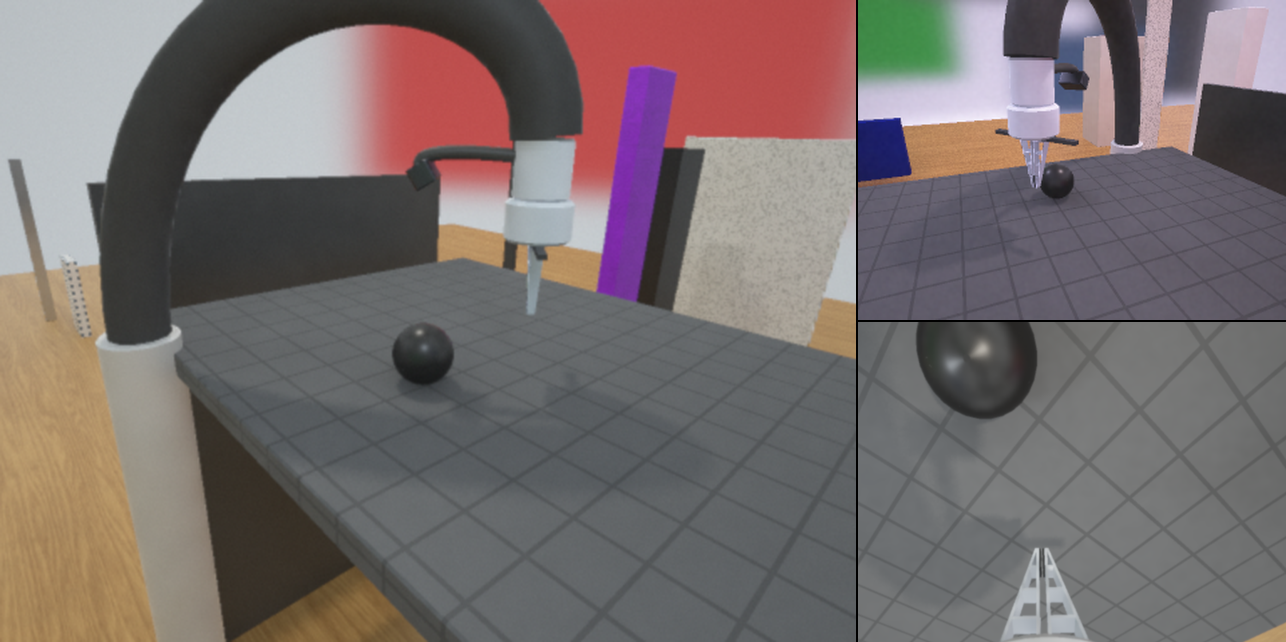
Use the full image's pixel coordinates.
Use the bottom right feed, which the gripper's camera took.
Which way should I jog the tool to line it up with the ball, left or right? Left.
How deep is the ball relative to the fingertips, in the gripper's pointing direction? About 9 millimetres.
up or down in the cam view to aim at the ball Up.
